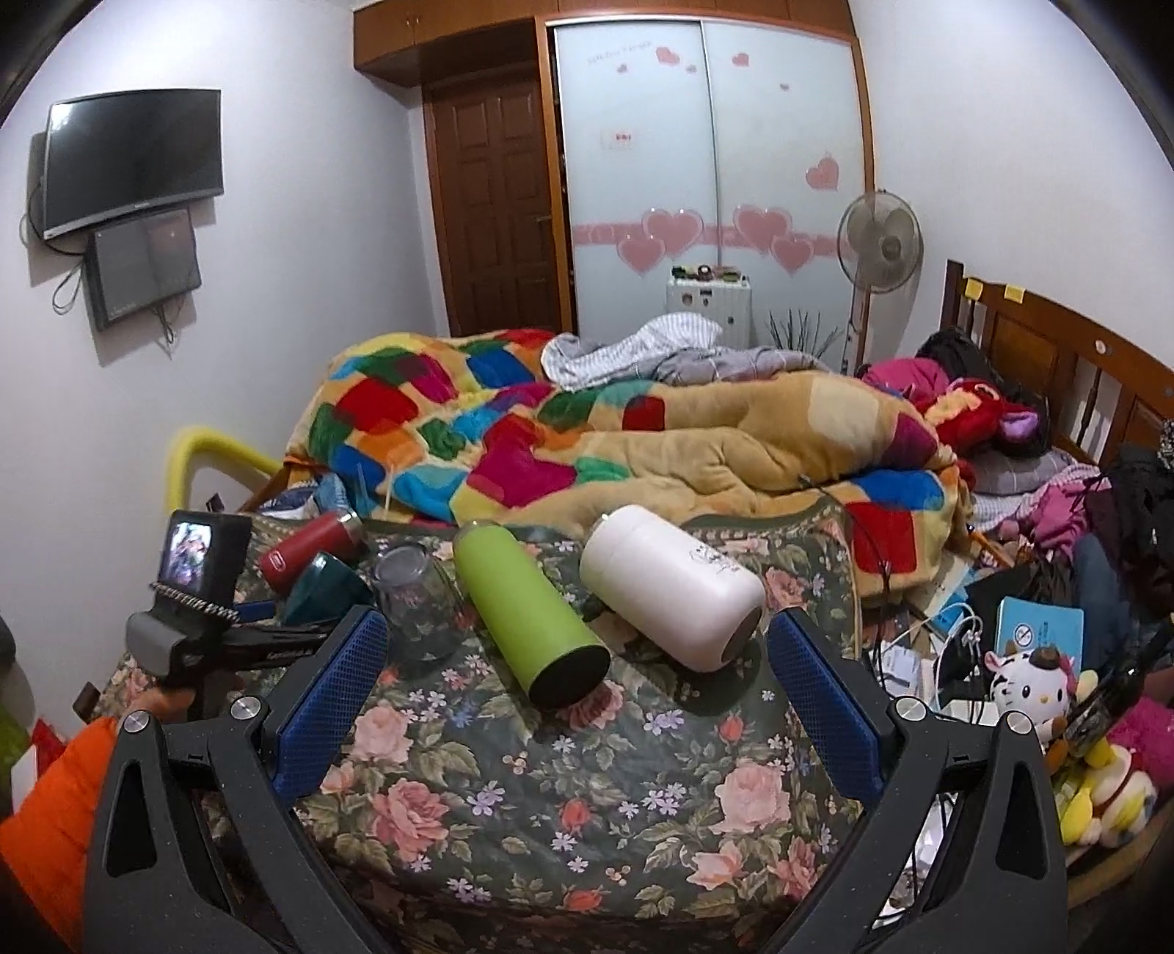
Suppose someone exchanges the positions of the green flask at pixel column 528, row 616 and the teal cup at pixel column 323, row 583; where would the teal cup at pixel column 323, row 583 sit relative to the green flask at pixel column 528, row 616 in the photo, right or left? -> Right
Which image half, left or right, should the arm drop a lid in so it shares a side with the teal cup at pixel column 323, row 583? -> Left
